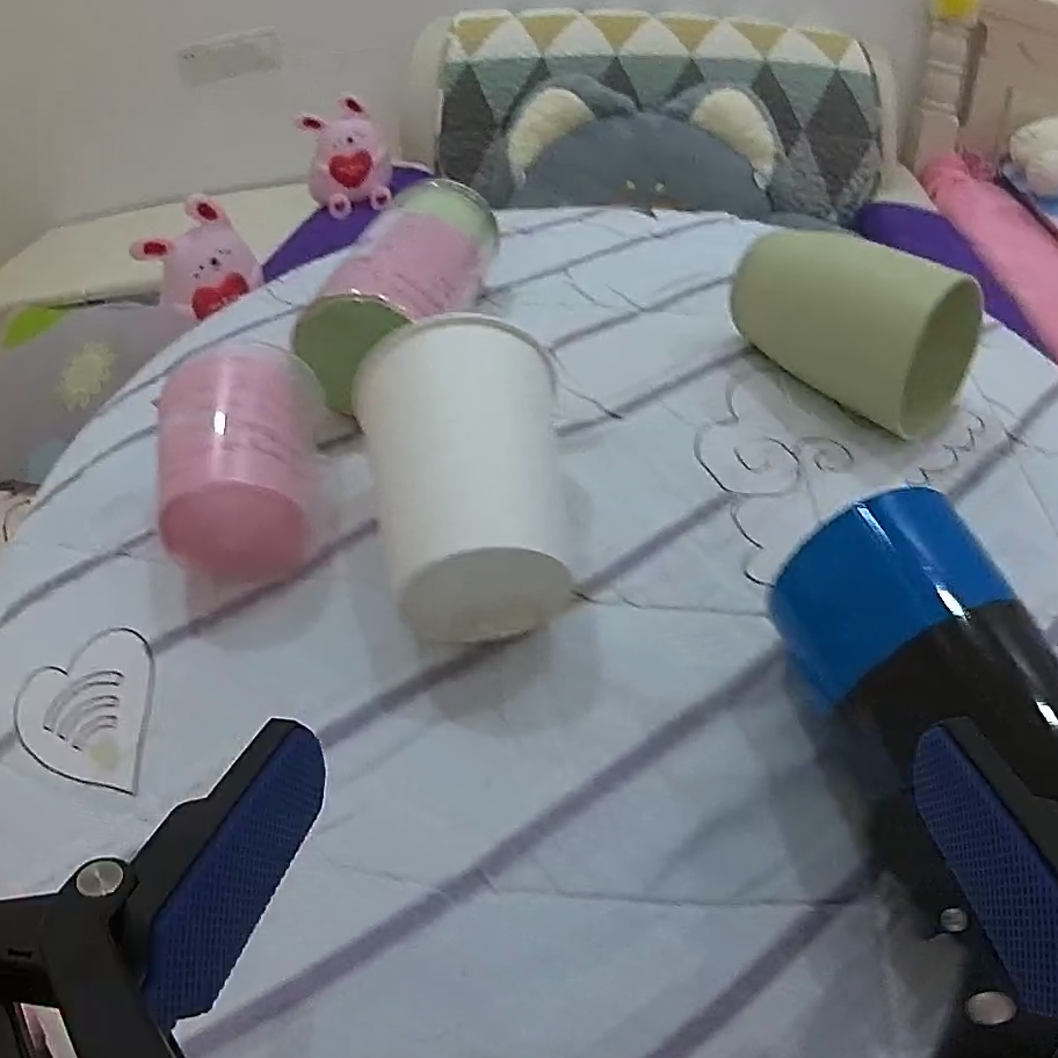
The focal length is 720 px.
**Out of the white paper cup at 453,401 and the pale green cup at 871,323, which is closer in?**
the white paper cup

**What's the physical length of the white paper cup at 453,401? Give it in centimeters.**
approximately 10.7 cm

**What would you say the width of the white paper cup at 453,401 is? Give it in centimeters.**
approximately 5.6 cm

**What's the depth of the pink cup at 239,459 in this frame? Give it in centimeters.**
approximately 21.4 cm

